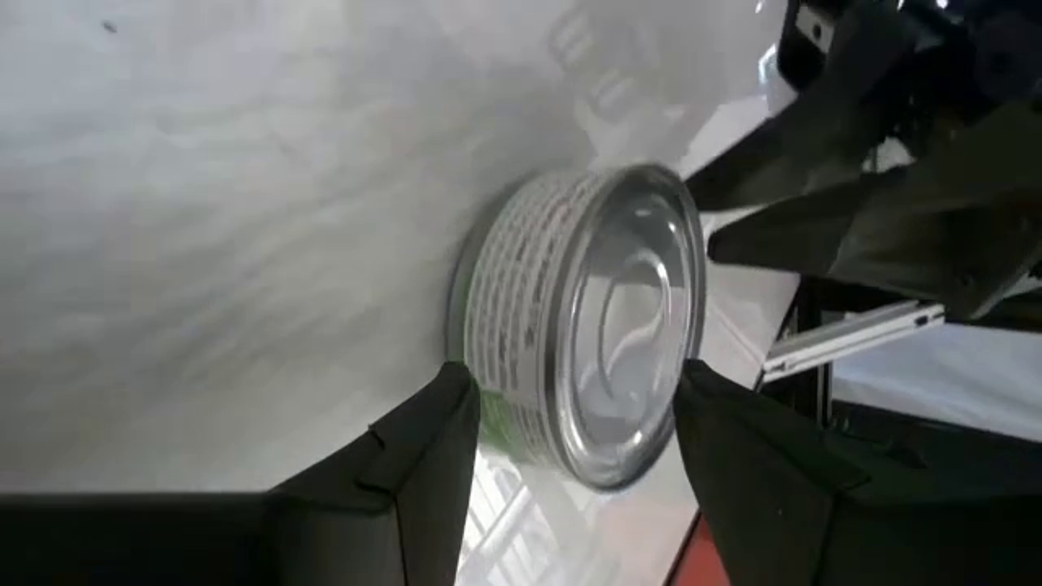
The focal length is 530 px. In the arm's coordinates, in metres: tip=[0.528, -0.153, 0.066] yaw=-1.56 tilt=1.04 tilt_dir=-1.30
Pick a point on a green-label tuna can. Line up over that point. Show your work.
Green-label tuna can: at (577, 306)
Going straight down, the gripper lands at: (550, 385)
Gap right in the image: about 0.008 m
Gap up in the image: about 0.016 m
Image right, in the arm's axes = (cos(yaw), sin(yaw)) = (cos(-1.56), sin(-1.56)) = (0.011, -1.000)
Image up, in the arm's axes = (-sin(yaw), cos(yaw)) = (1.000, 0.011)
Move = gap right * image right + gap up * image up = 0.008 * (0.011, -1.000) + 0.016 * (1.000, 0.011) = (0.016, -0.008) m
Goal = tip + move = (0.528, -0.153) + (0.016, -0.008) = (0.544, -0.161) m
Distance to move = sqrt(0.016^2 + (-0.008)^2) = 0.018 m
Lined up to begin with (within 0.02 m)? 0.018 < 0.02, so yes
